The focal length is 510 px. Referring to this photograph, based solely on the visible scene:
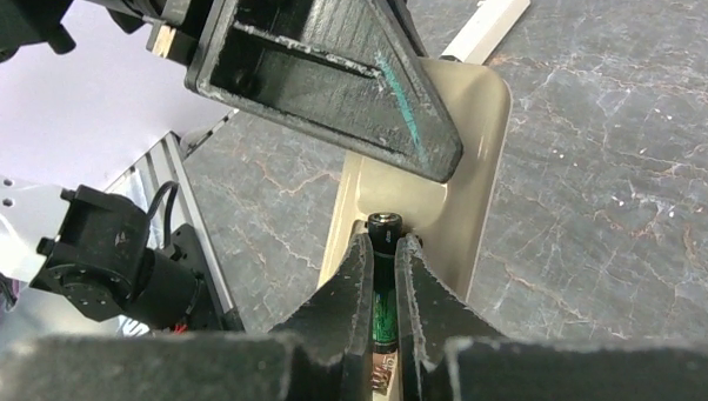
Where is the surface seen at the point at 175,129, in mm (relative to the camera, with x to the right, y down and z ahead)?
(-254, -102, 747)

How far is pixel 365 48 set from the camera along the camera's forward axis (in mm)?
153

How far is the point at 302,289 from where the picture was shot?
1.458ft

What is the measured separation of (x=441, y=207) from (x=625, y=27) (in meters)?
0.35

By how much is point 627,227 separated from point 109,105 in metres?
0.64

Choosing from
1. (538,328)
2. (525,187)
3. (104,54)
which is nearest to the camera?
(538,328)

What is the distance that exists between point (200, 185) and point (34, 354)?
0.61 meters

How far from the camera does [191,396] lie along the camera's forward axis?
0.109ft

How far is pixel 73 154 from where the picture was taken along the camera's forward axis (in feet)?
2.31

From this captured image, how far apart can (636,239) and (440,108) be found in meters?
0.23

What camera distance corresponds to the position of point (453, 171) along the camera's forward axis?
143mm

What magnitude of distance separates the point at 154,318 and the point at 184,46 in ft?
1.20

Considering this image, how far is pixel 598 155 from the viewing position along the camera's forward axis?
1.164ft

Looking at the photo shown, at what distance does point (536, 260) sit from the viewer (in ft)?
1.11

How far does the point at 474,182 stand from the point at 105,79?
2.114ft

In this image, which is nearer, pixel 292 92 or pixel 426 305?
pixel 426 305

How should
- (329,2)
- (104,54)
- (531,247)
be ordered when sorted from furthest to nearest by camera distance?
(104,54), (531,247), (329,2)

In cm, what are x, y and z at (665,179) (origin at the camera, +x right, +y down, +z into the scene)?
(20.5, -1.4, 31.8)

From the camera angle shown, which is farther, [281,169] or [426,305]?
[281,169]

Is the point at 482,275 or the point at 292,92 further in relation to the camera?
the point at 482,275

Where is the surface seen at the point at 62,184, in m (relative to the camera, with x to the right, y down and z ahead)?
(-0.395, -0.023, 0.721)

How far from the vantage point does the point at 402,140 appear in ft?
0.48

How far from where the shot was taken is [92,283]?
40.3 cm
